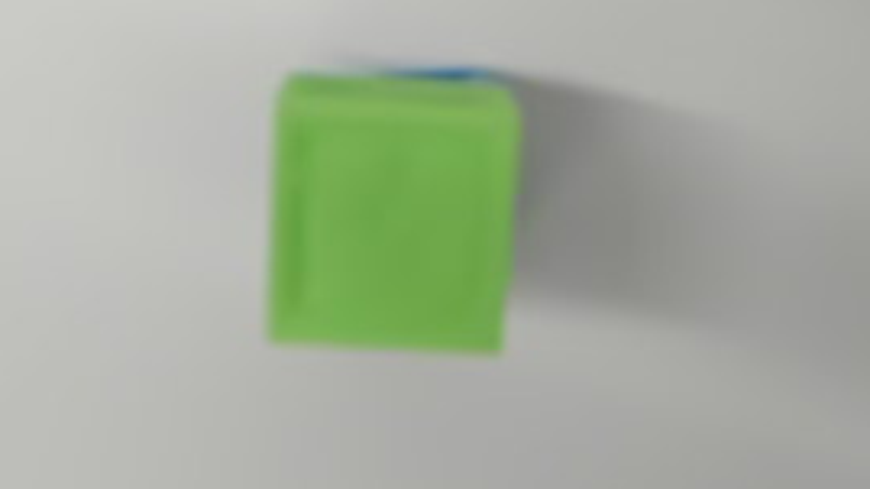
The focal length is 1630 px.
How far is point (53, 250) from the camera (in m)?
0.470
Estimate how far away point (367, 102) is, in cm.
36.0
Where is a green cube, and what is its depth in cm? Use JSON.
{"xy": [396, 166], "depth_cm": 35.6}
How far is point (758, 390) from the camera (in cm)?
48.0
